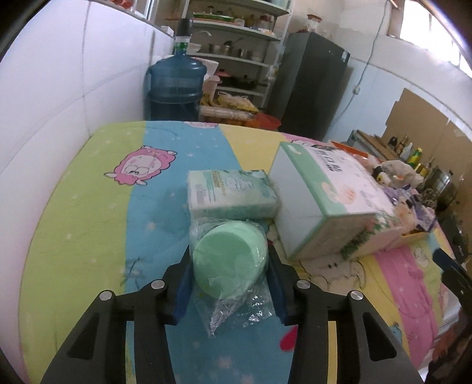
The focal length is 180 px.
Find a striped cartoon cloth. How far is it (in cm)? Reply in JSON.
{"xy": [88, 221], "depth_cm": 13.2}
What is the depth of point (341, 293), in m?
0.132
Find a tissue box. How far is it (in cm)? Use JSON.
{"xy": [324, 201], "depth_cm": 11.3}
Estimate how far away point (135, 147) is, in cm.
22.2
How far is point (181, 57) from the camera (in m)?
0.602
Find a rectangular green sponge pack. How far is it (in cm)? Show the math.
Pixel: (233, 195)
Edge pixels: (187, 194), (276, 196)
Size in pixels = √((276 - 187)² + (196 - 194)²) = 89 px
True size ≈ 7.8 cm
Depth = focal length × true size / size in pixels = 180 × 7.8 / 89 = 15.8 cm
